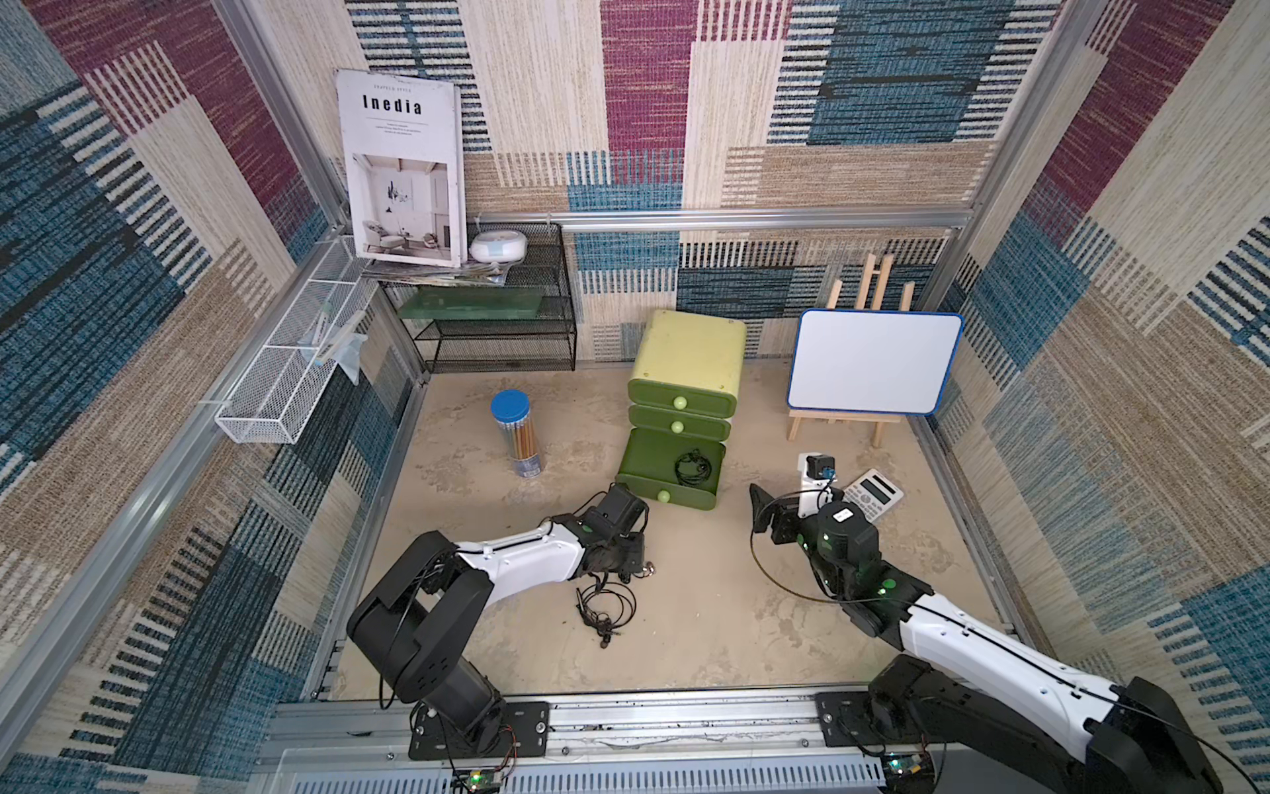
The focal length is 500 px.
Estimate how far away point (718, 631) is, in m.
0.844
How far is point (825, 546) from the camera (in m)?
0.630
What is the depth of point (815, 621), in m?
0.855
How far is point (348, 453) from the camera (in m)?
0.977
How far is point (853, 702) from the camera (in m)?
0.763
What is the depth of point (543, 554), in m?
0.575
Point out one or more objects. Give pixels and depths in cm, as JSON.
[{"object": "black earphones large loop", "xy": [678, 462], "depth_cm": 103.5}, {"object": "black earphones round coil", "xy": [691, 467], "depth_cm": 103.3}, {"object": "small whiteboard on easel", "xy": [849, 364], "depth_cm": 99.6}, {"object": "blue-lid pencil canister", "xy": [510, 409], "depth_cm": 88.7}, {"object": "black wire shelf rack", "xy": [525, 323], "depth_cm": 116.8}, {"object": "green sheet on shelf", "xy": [421, 305], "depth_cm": 102.2}]
